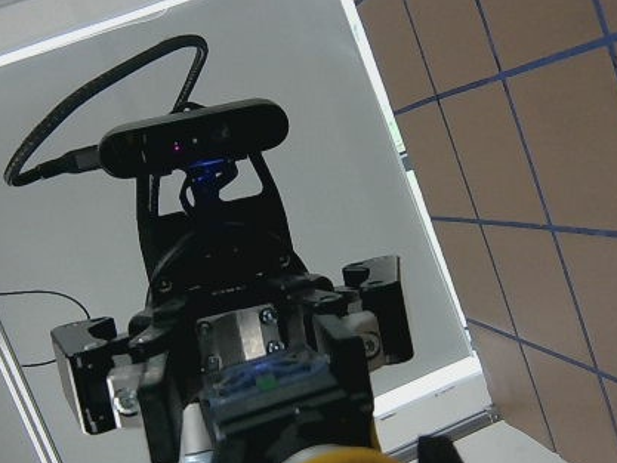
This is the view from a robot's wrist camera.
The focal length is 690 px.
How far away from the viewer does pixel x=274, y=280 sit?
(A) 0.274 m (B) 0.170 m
(A) 0.274 m
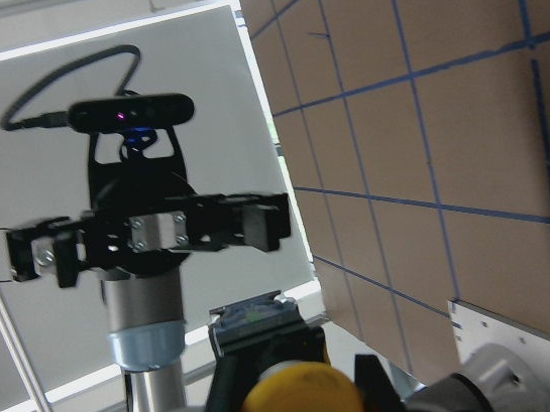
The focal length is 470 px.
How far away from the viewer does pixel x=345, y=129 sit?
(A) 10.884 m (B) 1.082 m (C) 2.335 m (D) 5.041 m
(B) 1.082 m
